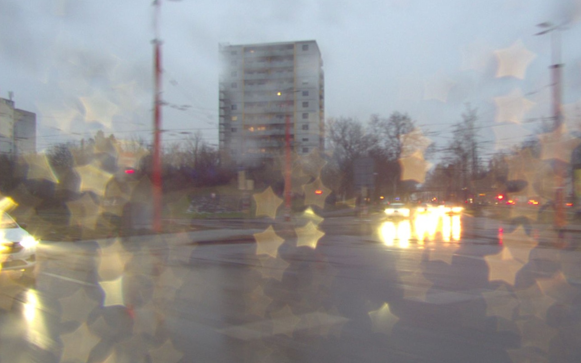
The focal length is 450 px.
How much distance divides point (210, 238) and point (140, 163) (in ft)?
14.5

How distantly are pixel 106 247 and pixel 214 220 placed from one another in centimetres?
3560

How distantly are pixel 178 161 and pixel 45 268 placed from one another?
71.1m

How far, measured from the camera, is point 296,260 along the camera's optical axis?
38.1ft

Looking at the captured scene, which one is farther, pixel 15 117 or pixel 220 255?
pixel 15 117

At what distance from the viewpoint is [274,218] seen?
61.4m

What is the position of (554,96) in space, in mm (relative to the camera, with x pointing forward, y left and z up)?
(28190, -16653, 5178)

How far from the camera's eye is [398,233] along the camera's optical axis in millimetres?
43876

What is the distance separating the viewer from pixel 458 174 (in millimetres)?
73705

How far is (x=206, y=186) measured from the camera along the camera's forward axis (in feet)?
250

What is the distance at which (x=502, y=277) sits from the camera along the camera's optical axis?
8.21 meters

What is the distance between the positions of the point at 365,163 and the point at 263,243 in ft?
111

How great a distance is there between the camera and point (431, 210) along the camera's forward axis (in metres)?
56.9

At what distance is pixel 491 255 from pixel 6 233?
39.6ft

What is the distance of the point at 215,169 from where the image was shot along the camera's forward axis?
3102 inches

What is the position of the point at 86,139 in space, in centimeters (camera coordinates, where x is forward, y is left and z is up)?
(1758, 778, 157)

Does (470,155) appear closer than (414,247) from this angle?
No

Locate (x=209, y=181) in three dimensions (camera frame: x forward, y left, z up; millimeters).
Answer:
(75367, 13343, -82)

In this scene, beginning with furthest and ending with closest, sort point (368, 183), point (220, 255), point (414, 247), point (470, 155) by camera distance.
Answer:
point (470, 155), point (368, 183), point (414, 247), point (220, 255)

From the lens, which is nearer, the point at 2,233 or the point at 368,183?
the point at 2,233

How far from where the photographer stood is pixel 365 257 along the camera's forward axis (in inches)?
466

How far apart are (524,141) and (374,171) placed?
839 inches

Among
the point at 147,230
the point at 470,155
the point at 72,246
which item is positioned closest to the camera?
the point at 72,246
